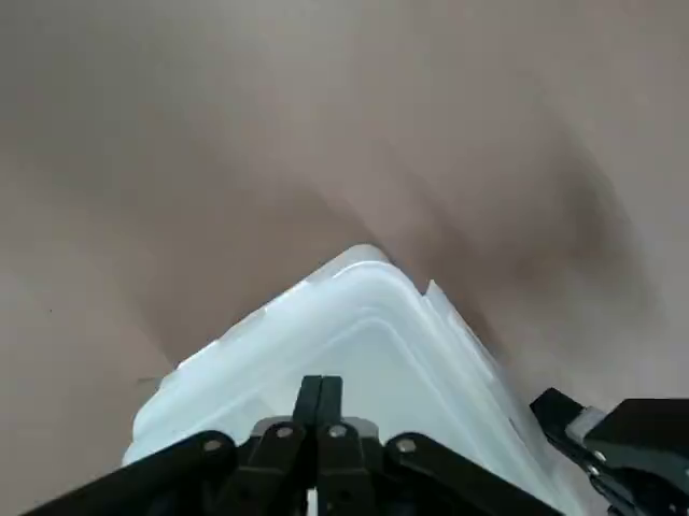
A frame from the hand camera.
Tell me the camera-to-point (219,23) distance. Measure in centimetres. 26 centimetres
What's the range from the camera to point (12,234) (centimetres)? 29 centimetres
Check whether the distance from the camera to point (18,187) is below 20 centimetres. No
